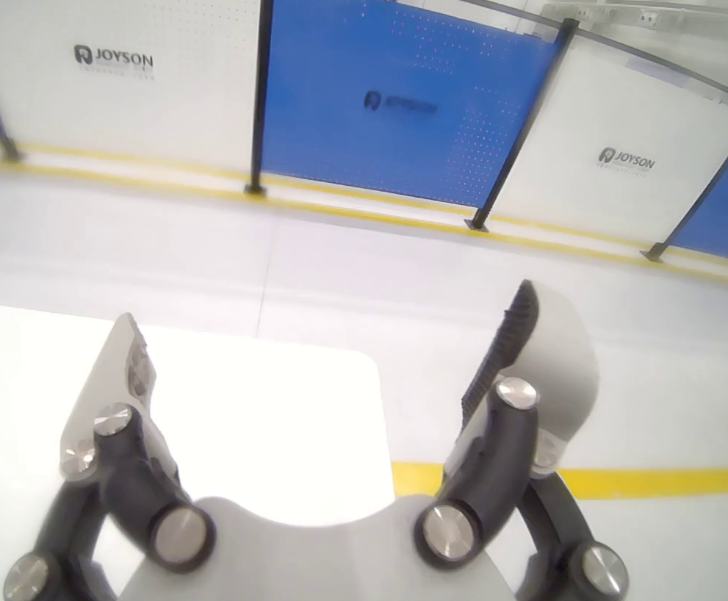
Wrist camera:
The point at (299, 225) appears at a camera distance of 184 cm.
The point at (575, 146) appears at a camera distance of 211 cm.
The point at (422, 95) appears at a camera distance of 185 cm.
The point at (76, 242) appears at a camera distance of 137 cm.
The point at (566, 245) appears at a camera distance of 239 cm.
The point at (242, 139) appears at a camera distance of 189 cm.
